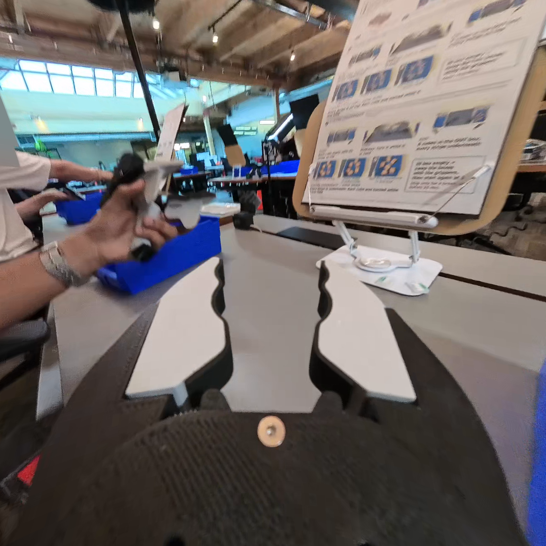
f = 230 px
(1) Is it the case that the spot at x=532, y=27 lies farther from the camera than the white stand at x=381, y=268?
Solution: no
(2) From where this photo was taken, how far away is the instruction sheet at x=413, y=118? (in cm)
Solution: 34.7 centimeters or so.
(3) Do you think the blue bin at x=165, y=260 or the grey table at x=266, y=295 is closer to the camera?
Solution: The grey table, by the look of it.
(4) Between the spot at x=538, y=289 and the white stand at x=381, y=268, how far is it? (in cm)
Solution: Roughly 24.2 centimeters in a straight line.
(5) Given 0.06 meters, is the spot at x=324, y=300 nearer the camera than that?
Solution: no
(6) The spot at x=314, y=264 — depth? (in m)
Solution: Maybe 0.549 meters.
